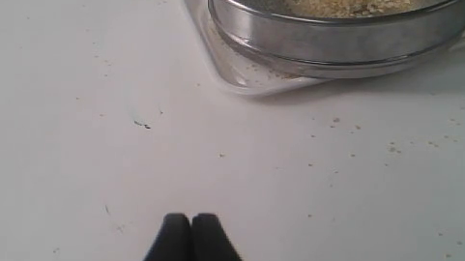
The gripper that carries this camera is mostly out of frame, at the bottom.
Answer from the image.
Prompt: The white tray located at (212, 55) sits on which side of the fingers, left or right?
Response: right

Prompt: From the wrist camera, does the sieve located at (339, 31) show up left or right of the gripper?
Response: right

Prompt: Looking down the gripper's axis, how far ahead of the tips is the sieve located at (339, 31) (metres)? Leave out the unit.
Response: 0.187

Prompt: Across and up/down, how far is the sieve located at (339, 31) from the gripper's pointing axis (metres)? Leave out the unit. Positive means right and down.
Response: (0.092, -0.022)

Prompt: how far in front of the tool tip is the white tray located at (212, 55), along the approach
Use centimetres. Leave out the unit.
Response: 26.0

